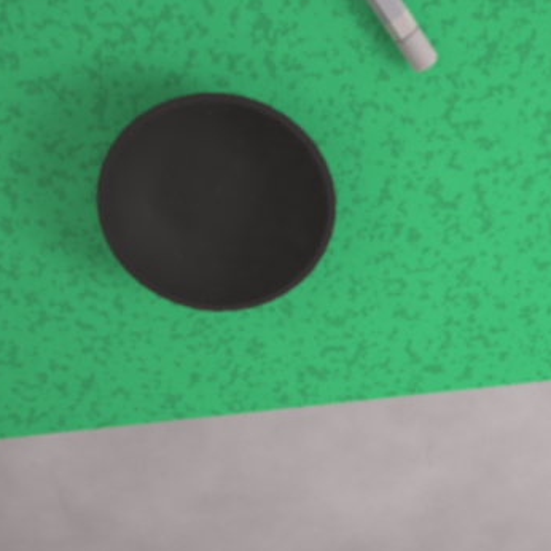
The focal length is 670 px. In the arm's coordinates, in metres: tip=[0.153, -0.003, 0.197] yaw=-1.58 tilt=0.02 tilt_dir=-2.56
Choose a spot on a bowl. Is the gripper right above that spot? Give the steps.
Bowl: at (215, 201)
Where the gripper would land: (285, 90)
Error right in the picture ≈ -0.028 m
Error up in the picture ≈ -0.043 m
Picture right, in the arm's axes = (cos(yaw), sin(yaw)) = (cos(-1.58), sin(-1.58)) = (-0.009, -1.000)
Picture up, in the arm's axes = (-sin(yaw), cos(yaw)) = (1.000, -0.009)
Move = error right × picture right + error up × picture up = -0.028 × (-0.009, -1.000) + (-0.043) × (1.000, -0.009) = (-0.043, 0.028) m
Goal = tip + move = (0.153, -0.003) + (-0.043, 0.028) = (0.110, 0.025) m
Length of the move = √((-0.043)² + 0.028²) = 0.051 m
Lined up (within 0.02 m)? 0.051 ≥ 0.02, so no
